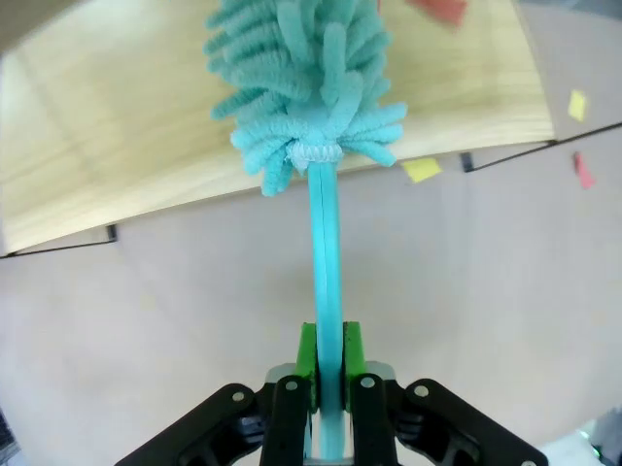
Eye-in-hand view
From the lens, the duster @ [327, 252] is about 120mm away.
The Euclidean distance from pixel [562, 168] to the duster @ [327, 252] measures 369mm.
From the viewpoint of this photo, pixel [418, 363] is 357mm away.
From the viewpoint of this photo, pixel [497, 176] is 335mm away.
